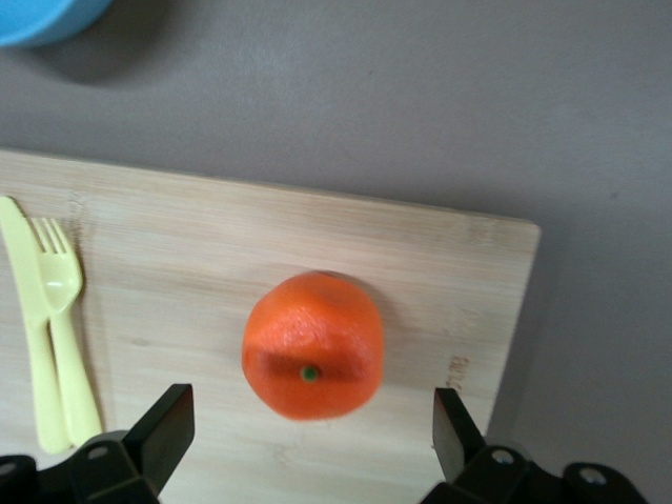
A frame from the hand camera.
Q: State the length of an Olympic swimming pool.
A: 50 meters
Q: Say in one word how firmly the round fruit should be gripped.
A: gently
Q: Guess how far the spot at pixel (165,229) is from the lens.
A: About 23.4 cm.
Q: Which has the larger depth value, the spot at pixel (110,478) or the wooden cutting board near (211,263)?
A: The wooden cutting board near (211,263).
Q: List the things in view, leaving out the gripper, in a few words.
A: orange fruit, board, knife, fork, blue object
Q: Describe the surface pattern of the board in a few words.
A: light wood grain
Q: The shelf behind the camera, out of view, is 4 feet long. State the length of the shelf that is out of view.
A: 4 feet
Q: Depth estimate for the small round orange near (312,344), please.
A: About 18.5 cm.
